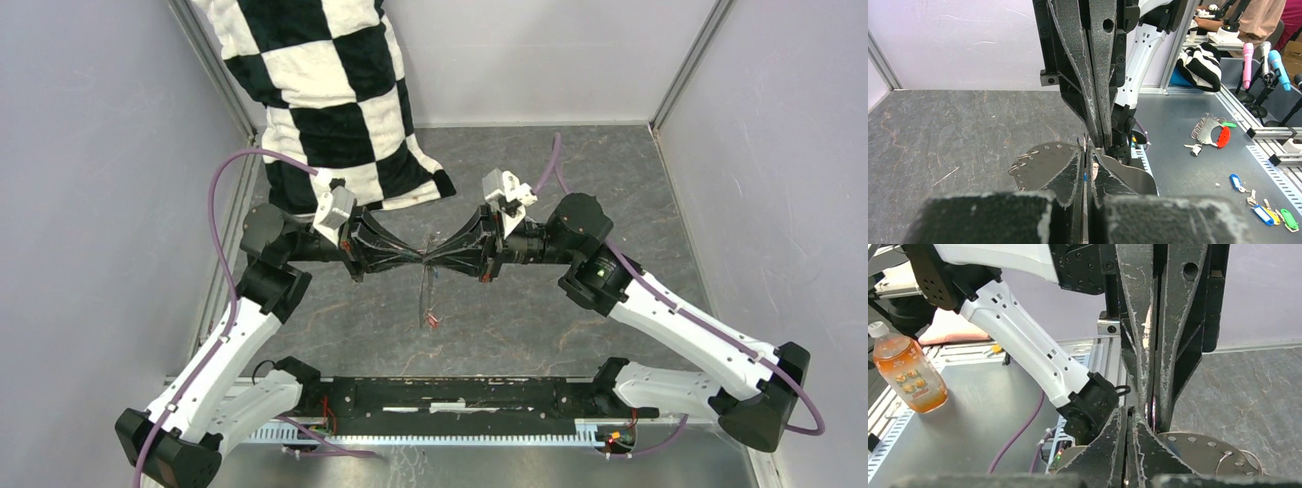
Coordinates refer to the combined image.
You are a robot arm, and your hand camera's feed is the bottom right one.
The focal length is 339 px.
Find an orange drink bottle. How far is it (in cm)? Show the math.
Pixel: (906, 372)
Opposite edges: (873, 323), (934, 408)
Size in pixels = √((934 - 873)² + (408 - 323)²) = 105 px
True size ≈ 20.2 cm
Depth = focal length · true size / size in pixels = 339 · 20.2 / 105 = 65.2 cm
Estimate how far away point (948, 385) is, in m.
0.785
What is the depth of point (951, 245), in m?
0.375
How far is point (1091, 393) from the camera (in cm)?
50.6
